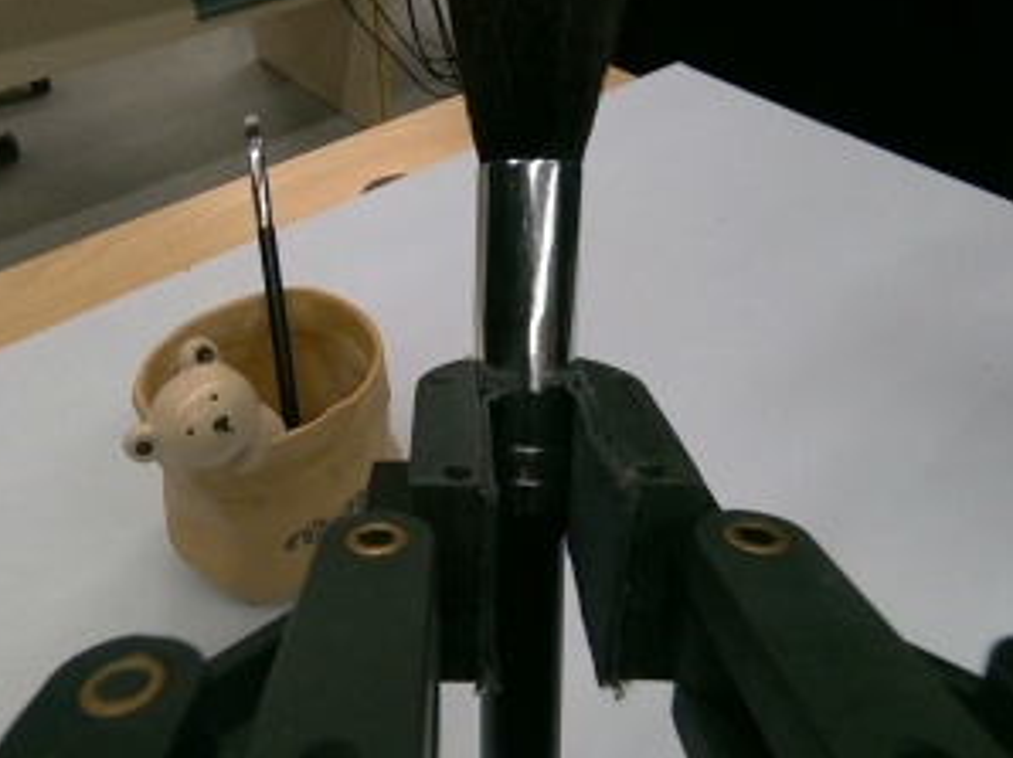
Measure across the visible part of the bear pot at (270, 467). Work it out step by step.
Physical size ~ 9.9 cm
Opposite edges: (172, 542), (349, 301)
Size in the image = sqrt((349 - 172)**2 + (542 - 301)**2) = 299 px
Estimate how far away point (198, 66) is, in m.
2.015
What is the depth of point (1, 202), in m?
1.559
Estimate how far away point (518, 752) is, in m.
0.091
